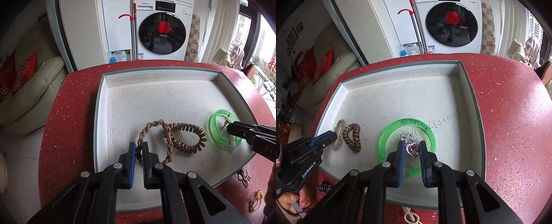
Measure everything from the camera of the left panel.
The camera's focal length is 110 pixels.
Depth check: is the tray @ (101, 120) in front of the red table @ (69, 107) from the camera's point of view? True or false? True
What depth would a depth sensor at the camera report for pixel (155, 55) in cm? 100.5
Check if pixel (94, 161) is closer to camera than pixel (90, 139). True or false? True
Let me know whether pixel (55, 135) is farther from the camera than 8cm. True or false? True
Tell me how far into the scene pixel (75, 145) sits, measured from the camera. Answer in cm. 14.4
What's the camera depth reading for pixel (131, 75) in cm? 19.3
Distance of pixel (140, 37) from camera < 200cm? True or false? True
Please compute the straight-line distance between the red table @ (69, 107) and the tray @ (101, 120). Answer in cm. 11.1
